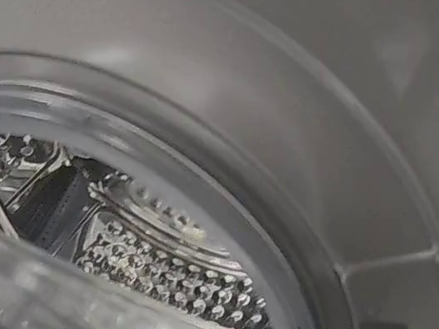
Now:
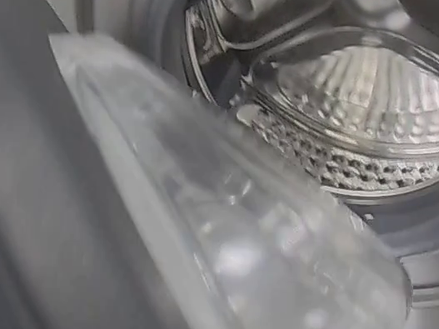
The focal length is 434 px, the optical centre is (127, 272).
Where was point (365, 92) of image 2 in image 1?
hidden
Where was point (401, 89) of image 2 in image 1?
hidden
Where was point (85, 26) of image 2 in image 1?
out of view
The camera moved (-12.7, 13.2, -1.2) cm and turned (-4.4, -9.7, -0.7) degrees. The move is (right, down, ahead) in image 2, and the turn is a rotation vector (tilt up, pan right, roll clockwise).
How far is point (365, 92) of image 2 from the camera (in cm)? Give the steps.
Same point in image 1: hidden, so can't triangulate
Depth ≈ 53.0 cm
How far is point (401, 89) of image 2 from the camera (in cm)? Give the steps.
Same point in image 1: hidden, so can't triangulate
Depth ≈ 49.6 cm
